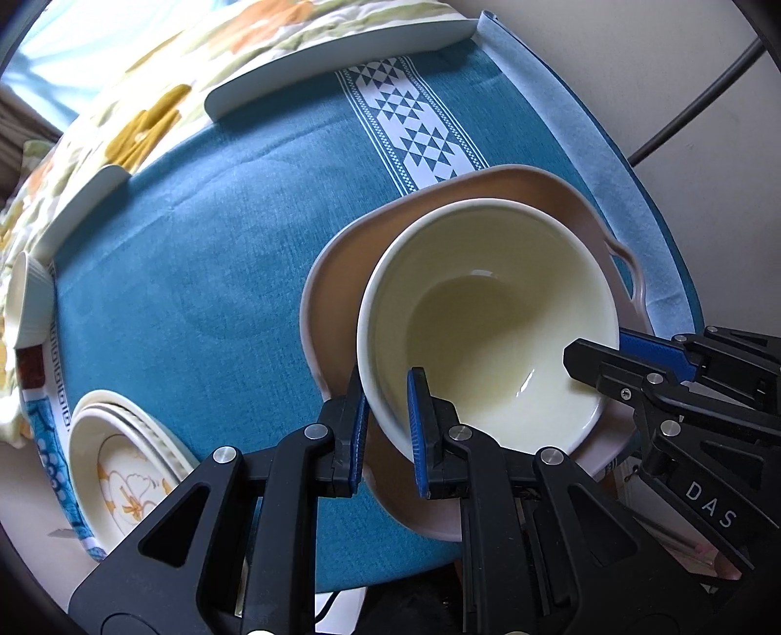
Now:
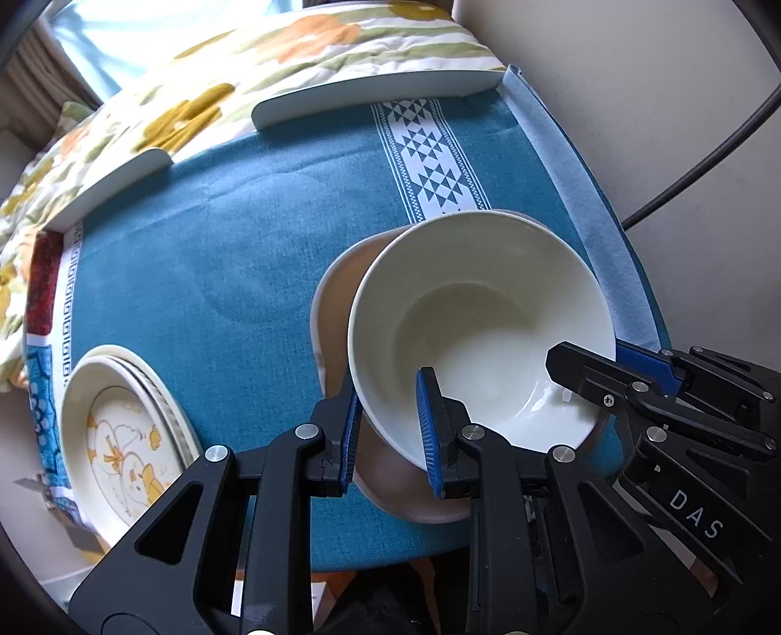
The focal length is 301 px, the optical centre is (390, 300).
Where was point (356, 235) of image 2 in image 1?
[340, 218]
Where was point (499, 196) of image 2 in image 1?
[496, 152]
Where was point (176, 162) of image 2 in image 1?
[134, 175]
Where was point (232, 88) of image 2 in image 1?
[188, 88]
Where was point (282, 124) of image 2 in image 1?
[240, 109]
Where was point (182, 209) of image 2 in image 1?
[147, 224]
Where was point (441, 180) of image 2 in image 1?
[427, 141]
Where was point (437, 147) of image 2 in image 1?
[417, 106]
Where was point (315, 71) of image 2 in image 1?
[271, 54]
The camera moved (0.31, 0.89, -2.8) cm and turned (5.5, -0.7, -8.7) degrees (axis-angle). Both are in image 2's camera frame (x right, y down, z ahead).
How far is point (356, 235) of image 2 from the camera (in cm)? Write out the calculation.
Match in image 1: (340, 218)
Lens distortion: small
Without the rotation = (340, 218) rotated by (-5.5, 0.7, 8.7) degrees = (355, 242)
Parallax in y = 242 - 235 = 7 px, too small to triangulate
Estimated depth ~ 21.0 cm
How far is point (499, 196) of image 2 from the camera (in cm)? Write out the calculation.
Match in image 1: (496, 152)
Lens distortion: too large to triangulate
Estimated depth ~ 22.3 cm
